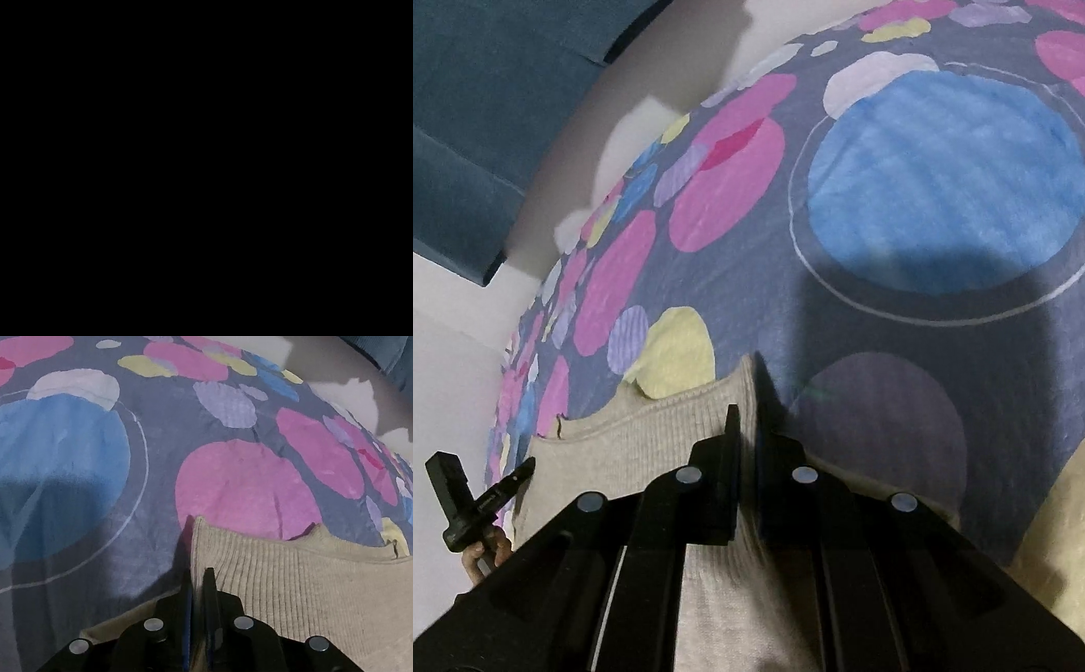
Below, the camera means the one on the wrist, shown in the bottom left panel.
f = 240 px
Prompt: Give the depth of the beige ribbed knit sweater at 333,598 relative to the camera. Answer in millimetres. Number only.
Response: 162

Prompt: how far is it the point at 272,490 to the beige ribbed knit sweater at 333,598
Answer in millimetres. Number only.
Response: 100

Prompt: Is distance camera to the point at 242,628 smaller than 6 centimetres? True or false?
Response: False

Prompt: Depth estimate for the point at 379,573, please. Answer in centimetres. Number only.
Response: 20.0

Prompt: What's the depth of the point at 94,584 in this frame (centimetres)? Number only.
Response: 9.3

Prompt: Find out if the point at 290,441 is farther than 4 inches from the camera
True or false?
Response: True

